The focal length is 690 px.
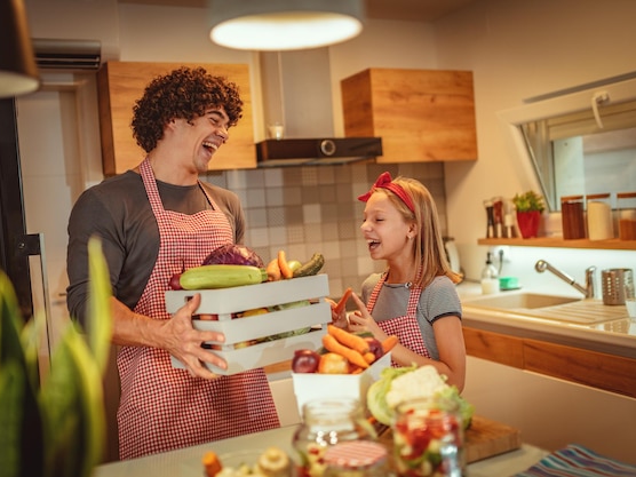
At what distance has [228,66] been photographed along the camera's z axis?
10.6 feet

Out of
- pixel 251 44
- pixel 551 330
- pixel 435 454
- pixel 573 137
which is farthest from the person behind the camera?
pixel 573 137

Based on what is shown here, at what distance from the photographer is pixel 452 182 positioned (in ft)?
13.6

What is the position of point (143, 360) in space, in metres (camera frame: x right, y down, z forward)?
(-0.43, 0.30, 1.69)

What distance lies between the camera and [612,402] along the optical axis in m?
2.44

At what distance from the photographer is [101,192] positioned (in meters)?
1.73

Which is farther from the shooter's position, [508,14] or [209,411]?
[508,14]

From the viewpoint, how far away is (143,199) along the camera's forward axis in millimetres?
1793

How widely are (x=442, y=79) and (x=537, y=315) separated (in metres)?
1.49

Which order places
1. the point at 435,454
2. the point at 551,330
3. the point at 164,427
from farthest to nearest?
the point at 551,330, the point at 164,427, the point at 435,454

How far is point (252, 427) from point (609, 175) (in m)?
2.06

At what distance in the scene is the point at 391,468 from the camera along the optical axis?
39.8 inches

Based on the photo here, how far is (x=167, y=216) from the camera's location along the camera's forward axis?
1793 mm

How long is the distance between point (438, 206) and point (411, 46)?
0.96 meters

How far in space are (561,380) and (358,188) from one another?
5.67ft

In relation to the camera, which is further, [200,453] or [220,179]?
[220,179]

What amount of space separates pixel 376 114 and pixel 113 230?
2105 mm

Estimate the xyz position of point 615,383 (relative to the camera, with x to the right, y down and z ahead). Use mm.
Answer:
(1040, 507, 2433)

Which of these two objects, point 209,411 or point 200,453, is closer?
point 200,453

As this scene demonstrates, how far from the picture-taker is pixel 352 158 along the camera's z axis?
137 inches

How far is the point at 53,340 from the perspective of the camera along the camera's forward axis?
3.12m

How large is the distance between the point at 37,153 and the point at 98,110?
369mm

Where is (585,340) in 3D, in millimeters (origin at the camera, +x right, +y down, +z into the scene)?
(976, 372, 2545)
